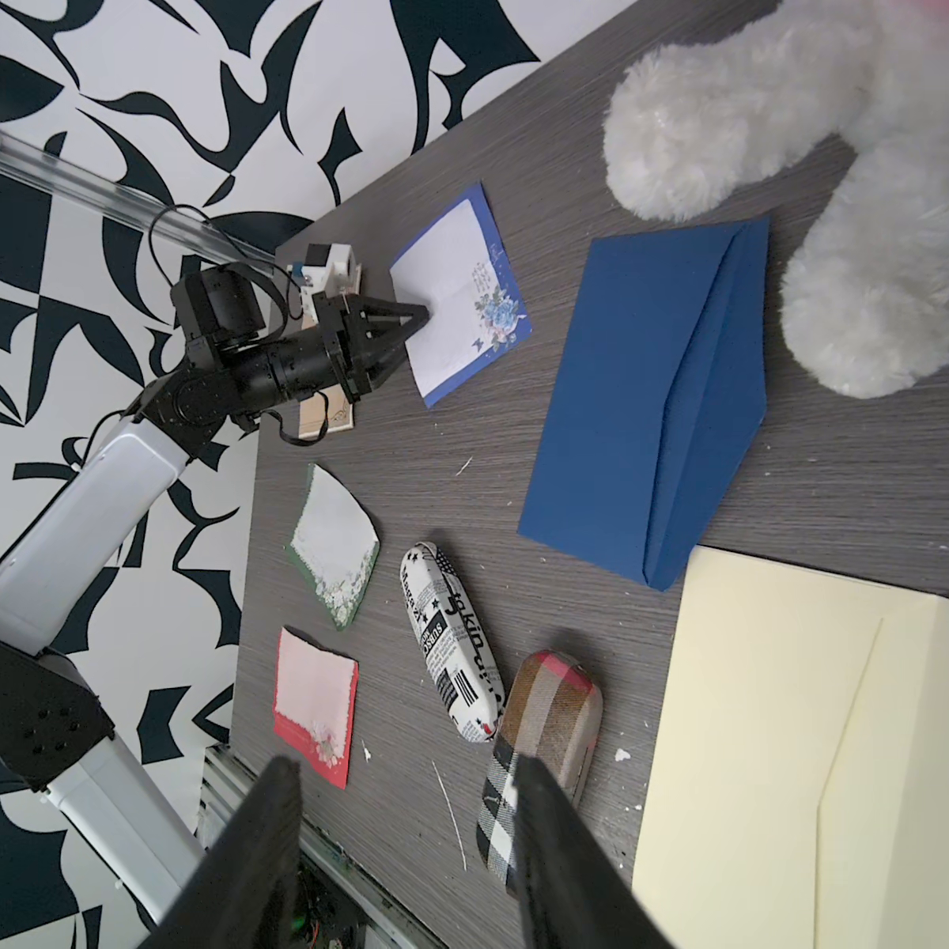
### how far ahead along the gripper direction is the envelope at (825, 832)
around 10.4 cm

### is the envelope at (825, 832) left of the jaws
no

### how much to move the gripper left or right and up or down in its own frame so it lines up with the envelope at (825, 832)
right: 20.5 cm / down: 17.9 cm

